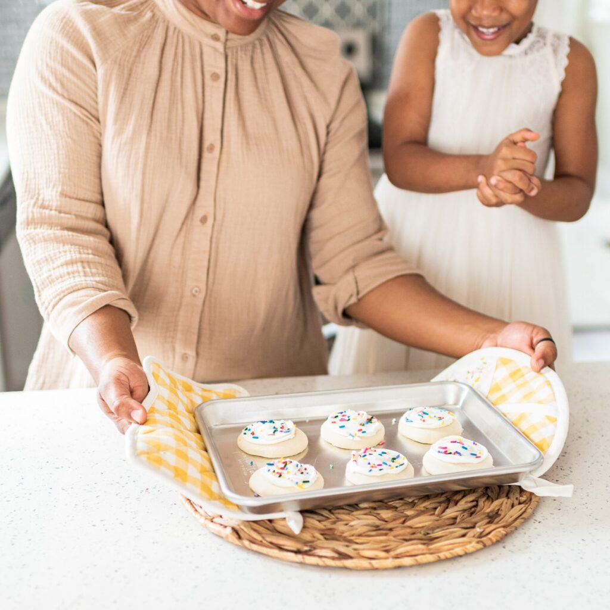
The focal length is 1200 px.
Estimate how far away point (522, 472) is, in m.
1.156
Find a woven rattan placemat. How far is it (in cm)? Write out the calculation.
Position in the image: (384, 529)
Edge pixels: (206, 527), (533, 510)
Span in pixels = sqrt((533 - 206)^2 + (527 - 510)^2) = 327 px
Physical span: about 30.4 cm
Distance = focal length * physical span / span in pixels = 1200 * 30.4 / 327 = 111.6 cm
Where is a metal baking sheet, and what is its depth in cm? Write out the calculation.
Position in the image: (336, 459)
Edge pixels: (207, 445), (526, 439)
Span in pixels = sqrt((526 - 207)^2 + (445 - 439)^2) = 319 px
Physical span: about 33.5 cm
Distance = focal length * physical span / span in pixels = 1200 * 33.5 / 319 = 126.0 cm
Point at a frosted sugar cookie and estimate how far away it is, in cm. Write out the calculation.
Position in the image: (285, 478)
Edge pixels: (248, 481), (321, 476)
Span in pixels = sqrt((321 - 248)^2 + (481 - 476)^2) = 73 px
Physical span: about 7.0 cm
Distance = focal length * physical span / span in pixels = 1200 * 7.0 / 73 = 115.1 cm
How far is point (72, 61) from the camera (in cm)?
142.8
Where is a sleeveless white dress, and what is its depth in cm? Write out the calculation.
Position in the image: (458, 220)
Edge pixels: (438, 366), (534, 27)
Span in pixels = sqrt((534 - 438)^2 + (366 - 27)^2) = 352 px
Physical span: about 51.0 cm
Distance = focal length * physical span / span in pixels = 1200 * 51.0 / 352 = 173.9 cm
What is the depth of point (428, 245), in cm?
174.8
